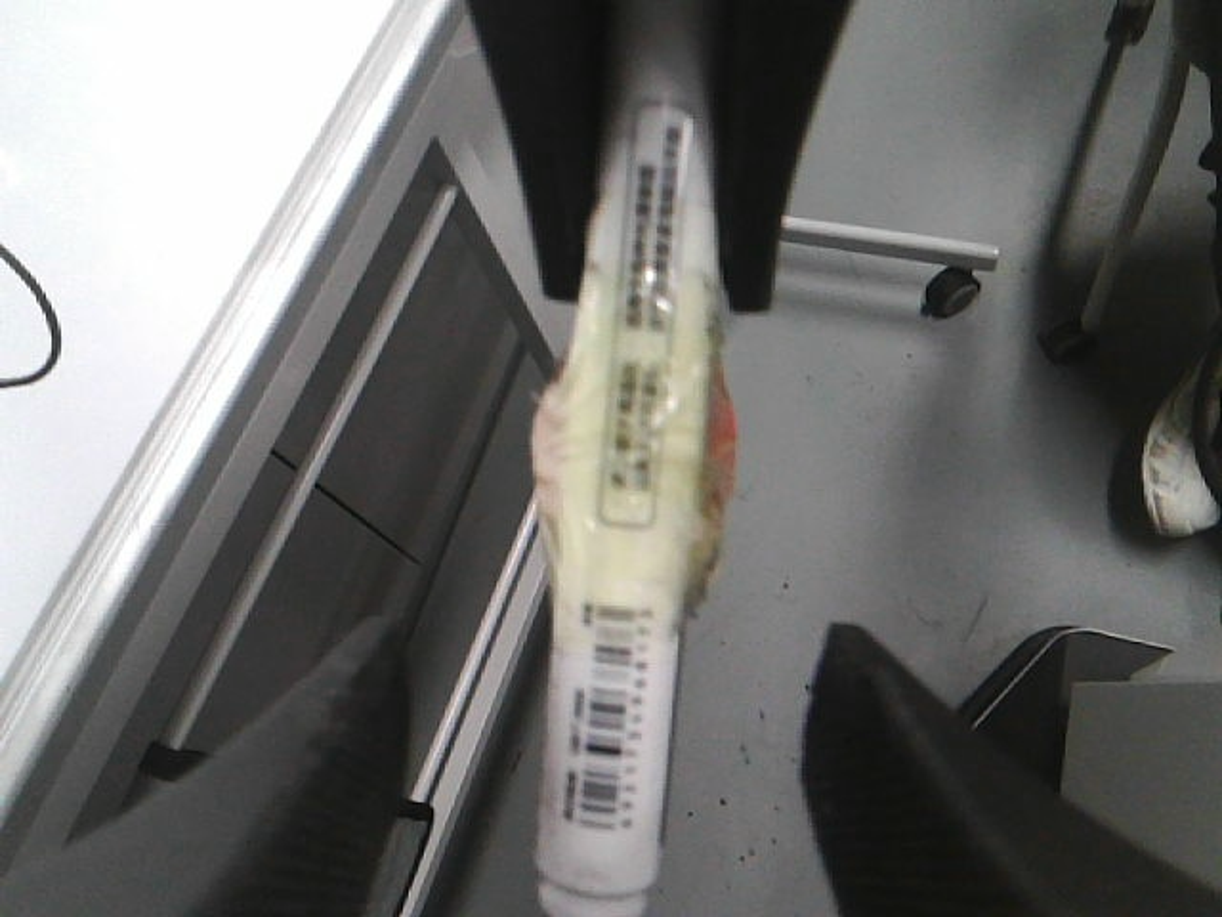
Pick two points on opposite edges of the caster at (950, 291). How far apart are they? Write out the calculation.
Real size ≈ 7.3 cm
Edges: (927, 315), (970, 272)
Size in pixels = √((970 - 927)² + (315 - 272)²) = 61 px
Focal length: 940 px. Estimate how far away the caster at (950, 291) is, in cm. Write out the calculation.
Depth = focal length · real size / size in pixels = 940 · 7.3 / 61 = 112.5 cm
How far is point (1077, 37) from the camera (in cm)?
131.5
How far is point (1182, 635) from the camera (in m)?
0.955
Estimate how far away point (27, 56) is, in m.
0.286
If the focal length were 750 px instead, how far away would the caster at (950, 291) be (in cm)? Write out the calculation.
Depth = focal length · real size / size in pixels = 750 · 7.3 / 61 = 89.8 cm
